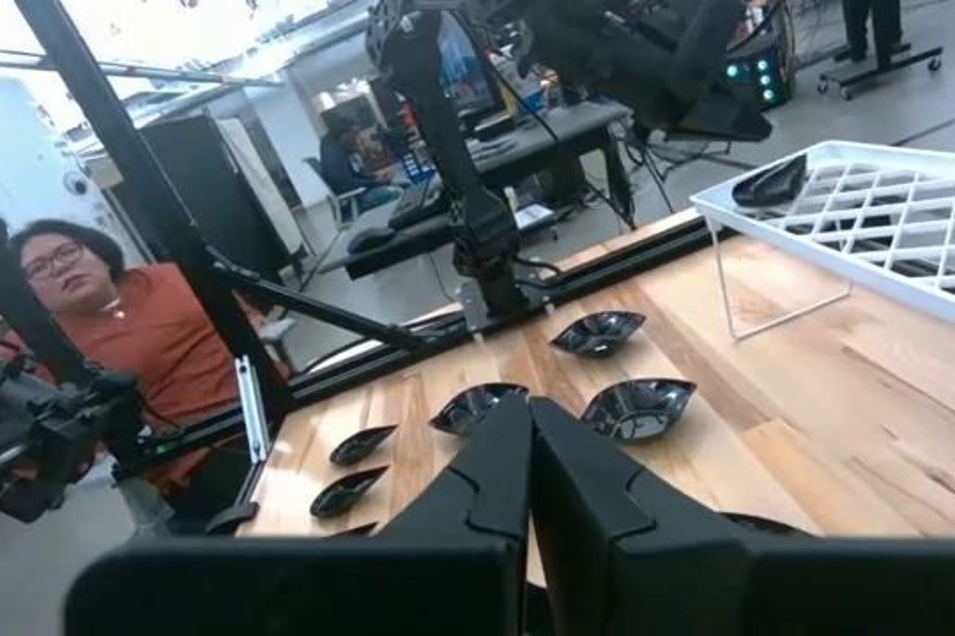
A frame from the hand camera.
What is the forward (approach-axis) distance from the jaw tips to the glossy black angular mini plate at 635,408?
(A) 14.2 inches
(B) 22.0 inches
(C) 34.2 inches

A

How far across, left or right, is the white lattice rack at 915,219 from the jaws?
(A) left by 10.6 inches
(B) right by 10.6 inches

B

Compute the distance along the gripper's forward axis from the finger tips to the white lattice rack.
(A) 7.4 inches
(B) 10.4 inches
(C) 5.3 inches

B

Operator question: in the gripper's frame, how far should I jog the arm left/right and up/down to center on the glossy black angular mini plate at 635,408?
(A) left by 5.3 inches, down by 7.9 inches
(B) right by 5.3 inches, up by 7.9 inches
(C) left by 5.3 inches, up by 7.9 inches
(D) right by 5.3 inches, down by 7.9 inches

D

